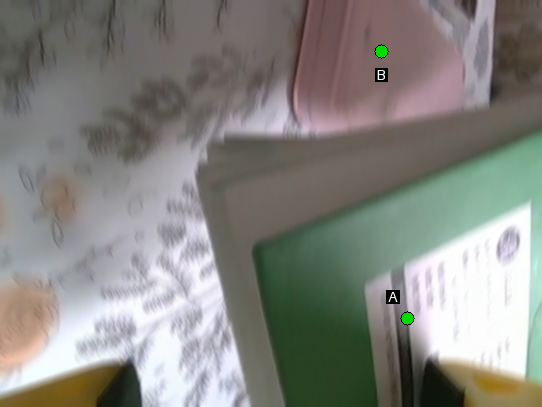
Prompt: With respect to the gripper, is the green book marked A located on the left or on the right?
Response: right

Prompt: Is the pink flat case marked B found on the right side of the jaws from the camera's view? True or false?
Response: true

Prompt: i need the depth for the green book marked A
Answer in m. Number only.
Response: 0.085

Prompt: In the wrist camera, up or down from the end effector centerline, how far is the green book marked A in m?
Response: up: 0.017

